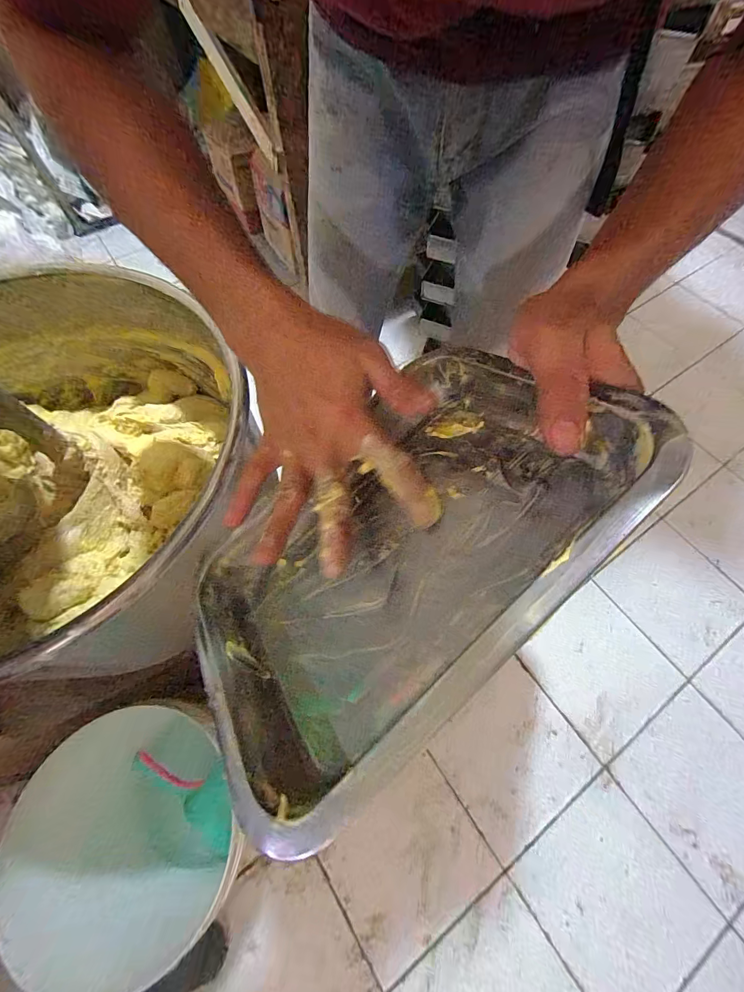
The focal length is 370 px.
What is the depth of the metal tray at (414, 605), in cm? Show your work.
Edges: (655, 398), (238, 821)
True size ≈ 35.1 cm
Size in the image = sqrt((655 - 238)^2 + (821 - 398)^2) = 594 px
Distance = focal length * true size / size in the image = 370 * 35.1 / 594 = 21.9 cm
